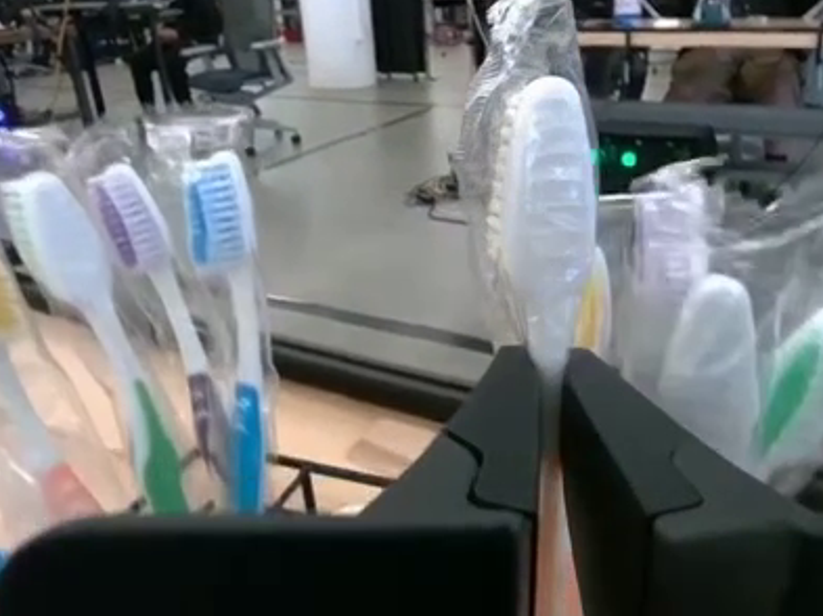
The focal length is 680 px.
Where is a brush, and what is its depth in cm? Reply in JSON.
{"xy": [126, 206], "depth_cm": 16.4}
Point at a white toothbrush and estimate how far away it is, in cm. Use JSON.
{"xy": [55, 237], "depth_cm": 15.0}
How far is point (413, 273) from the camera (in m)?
2.74
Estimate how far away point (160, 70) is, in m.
4.49
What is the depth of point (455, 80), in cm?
645.7
